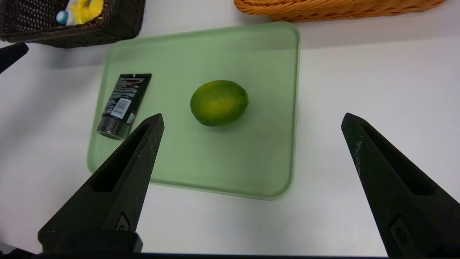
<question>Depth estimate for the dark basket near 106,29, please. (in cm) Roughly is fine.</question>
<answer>40 centimetres.</answer>
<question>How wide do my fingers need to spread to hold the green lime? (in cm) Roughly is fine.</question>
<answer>I'd say 8 centimetres.</answer>
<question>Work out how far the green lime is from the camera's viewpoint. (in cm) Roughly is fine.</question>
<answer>31 centimetres, roughly.</answer>
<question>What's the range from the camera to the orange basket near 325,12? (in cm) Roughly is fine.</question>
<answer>Close to 32 centimetres.</answer>
